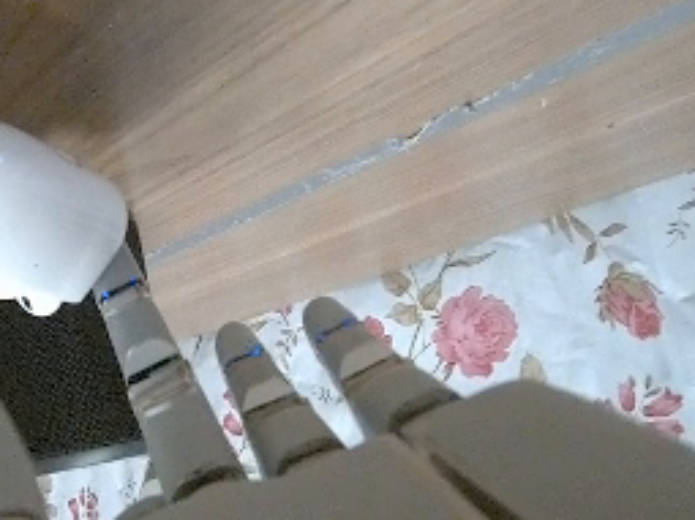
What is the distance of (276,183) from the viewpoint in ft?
0.96

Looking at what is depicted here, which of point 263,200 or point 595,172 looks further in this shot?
point 595,172

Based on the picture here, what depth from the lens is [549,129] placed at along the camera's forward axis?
339mm

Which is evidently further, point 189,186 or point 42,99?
point 189,186

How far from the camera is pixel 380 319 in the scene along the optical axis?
1.885 feet

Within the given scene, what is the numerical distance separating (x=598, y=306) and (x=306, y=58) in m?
0.37

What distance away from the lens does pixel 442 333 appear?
556mm

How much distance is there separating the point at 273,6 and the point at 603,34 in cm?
13.5

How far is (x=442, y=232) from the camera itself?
47.8 cm

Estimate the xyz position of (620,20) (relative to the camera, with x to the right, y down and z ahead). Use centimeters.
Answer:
(8.3, -7.1, 25.6)

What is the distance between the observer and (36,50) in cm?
14.8

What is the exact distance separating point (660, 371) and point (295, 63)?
1.273 feet

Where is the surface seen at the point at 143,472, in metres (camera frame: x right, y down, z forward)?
(-0.235, 0.232, 0.676)

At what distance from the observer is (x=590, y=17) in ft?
0.81

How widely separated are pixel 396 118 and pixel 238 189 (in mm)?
70

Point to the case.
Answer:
[12,219]

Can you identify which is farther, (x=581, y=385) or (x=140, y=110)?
(x=581, y=385)

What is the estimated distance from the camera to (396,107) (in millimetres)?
259
